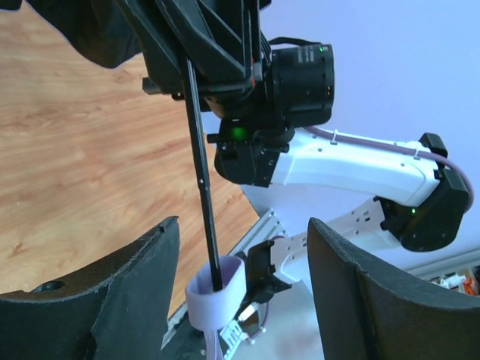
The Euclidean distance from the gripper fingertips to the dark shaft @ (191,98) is 0.081 m.
